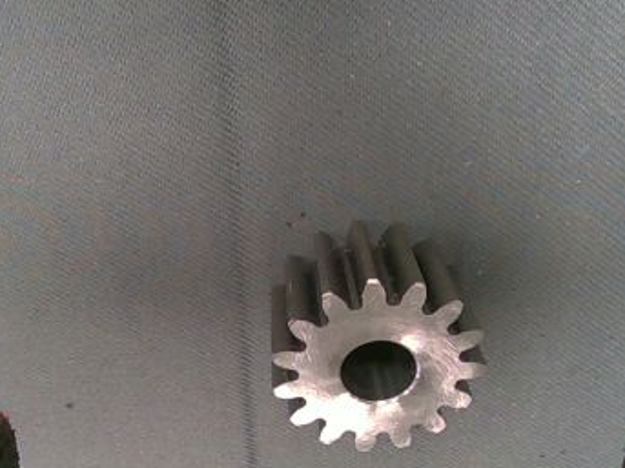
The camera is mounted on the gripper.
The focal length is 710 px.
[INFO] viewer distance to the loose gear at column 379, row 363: 5.6in.
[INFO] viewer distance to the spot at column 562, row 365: 6.7in.
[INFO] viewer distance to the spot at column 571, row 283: 6.3in.
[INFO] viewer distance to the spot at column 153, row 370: 6.4in.
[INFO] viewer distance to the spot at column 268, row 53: 5.2in.
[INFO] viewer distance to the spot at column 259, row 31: 5.2in.
